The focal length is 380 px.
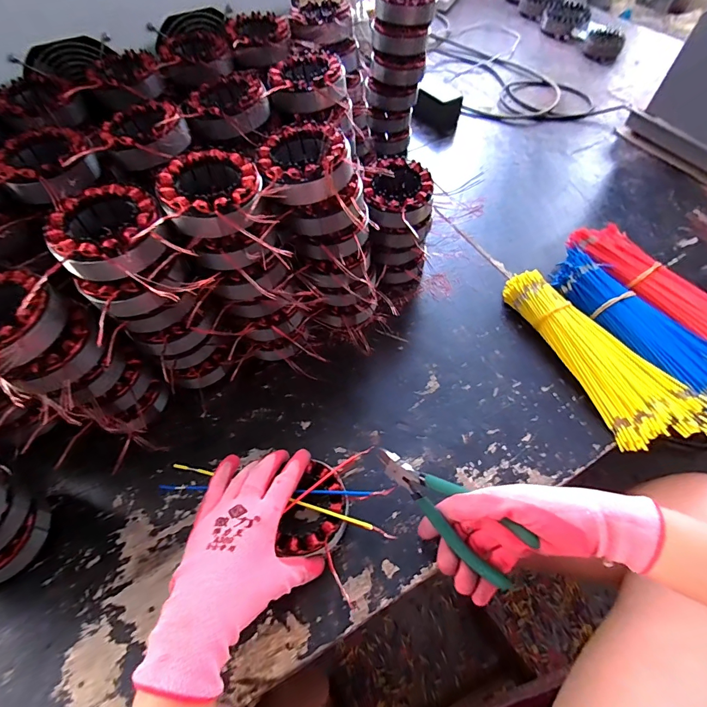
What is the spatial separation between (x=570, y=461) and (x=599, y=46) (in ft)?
3.417

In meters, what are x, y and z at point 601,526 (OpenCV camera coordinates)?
(0.183, 0.127, 0.283)

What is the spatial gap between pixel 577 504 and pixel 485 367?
0.706ft

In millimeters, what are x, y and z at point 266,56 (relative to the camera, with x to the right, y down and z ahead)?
(-112, -382, 494)

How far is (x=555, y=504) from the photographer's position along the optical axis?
0.941 feet

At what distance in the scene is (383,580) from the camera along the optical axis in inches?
13.97

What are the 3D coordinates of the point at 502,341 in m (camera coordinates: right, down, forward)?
(0.194, -0.016, 0.499)

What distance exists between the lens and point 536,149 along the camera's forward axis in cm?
72.6

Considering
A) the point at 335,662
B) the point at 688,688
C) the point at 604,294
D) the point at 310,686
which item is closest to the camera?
the point at 688,688

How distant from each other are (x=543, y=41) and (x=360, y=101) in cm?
75.2

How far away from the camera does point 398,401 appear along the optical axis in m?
0.461

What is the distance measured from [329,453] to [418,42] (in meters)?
0.608

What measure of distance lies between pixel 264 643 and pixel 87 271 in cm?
34.6

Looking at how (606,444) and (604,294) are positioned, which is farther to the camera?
(604,294)

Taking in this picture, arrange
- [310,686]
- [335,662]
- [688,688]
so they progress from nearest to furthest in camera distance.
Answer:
[688,688], [310,686], [335,662]

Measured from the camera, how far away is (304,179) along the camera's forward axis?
1.102 feet

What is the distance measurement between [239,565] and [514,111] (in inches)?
37.23

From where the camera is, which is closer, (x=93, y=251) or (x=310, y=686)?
(x=93, y=251)

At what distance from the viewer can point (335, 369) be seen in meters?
0.486

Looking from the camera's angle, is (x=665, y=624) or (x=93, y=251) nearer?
(x=93, y=251)

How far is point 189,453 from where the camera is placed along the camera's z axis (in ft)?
1.400

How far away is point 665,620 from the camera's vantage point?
36.8 cm

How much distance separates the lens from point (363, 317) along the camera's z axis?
49.7 cm
